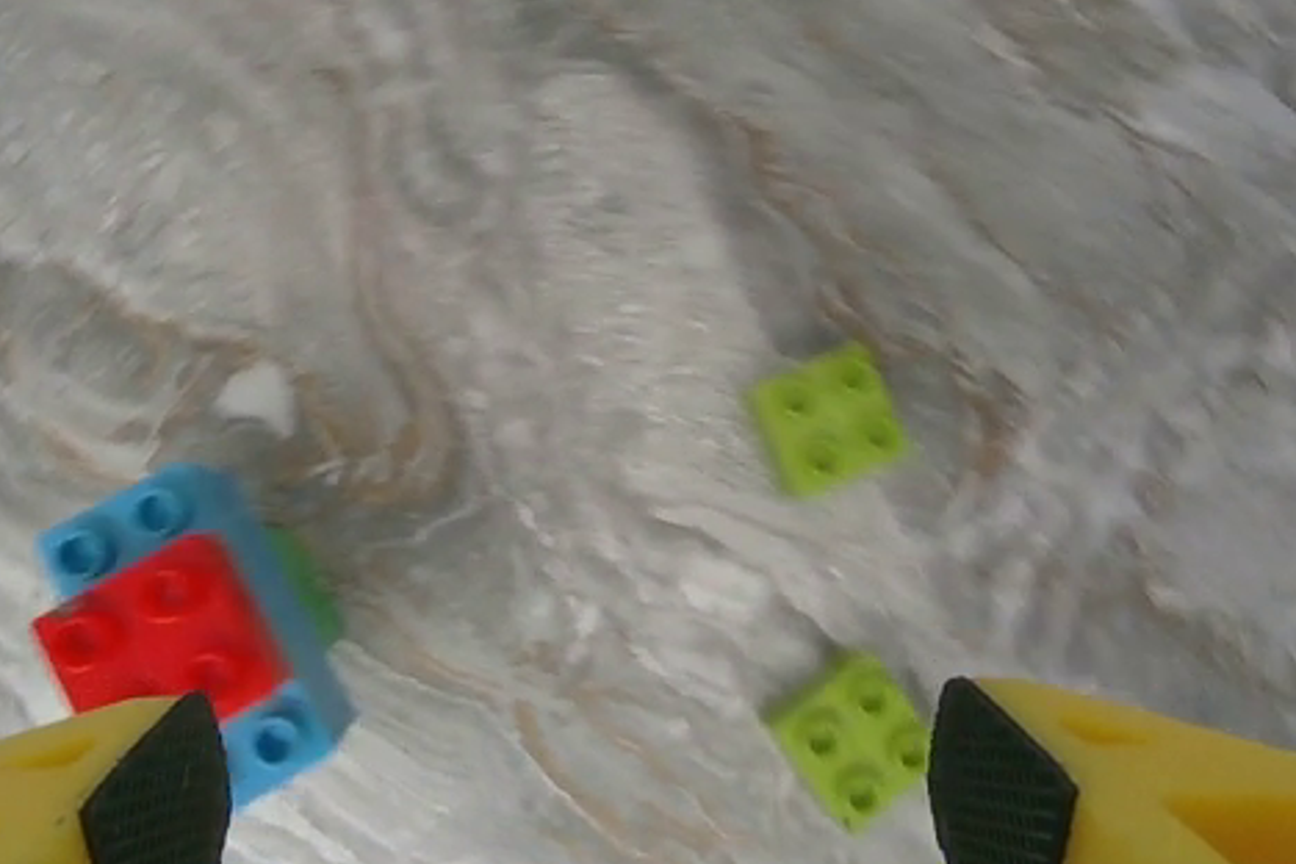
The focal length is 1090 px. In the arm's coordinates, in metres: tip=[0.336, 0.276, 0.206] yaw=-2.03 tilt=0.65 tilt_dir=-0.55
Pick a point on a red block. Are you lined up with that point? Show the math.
Red block: pixel (186, 630)
Where the gripper would land, going straight down: (519, 616)
Offset right in the picture ~ -0.060 m
Offset up in the picture ~ 0.004 m
Picture right, in the arm's axes = (cos(yaw), sin(yaw)) = (cos(-2.03), sin(-2.03)) = (-0.443, -0.896)
Picture up, in the arm's axes = (-sin(yaw), cos(yaw)) = (0.896, -0.443)
Move = offset right * picture right + offset up * picture up = -0.060 * (-0.443, -0.896) + 0.004 * (0.896, -0.443) = (0.030, 0.052) m
Goal = tip + move = (0.336, 0.276) + (0.030, 0.052) = (0.366, 0.328) m
Distance to move = sqrt(0.030**2 + 0.052**2) = 0.060 m
Lined up (within 0.02 m)? 0.060 >= 0.02, so no
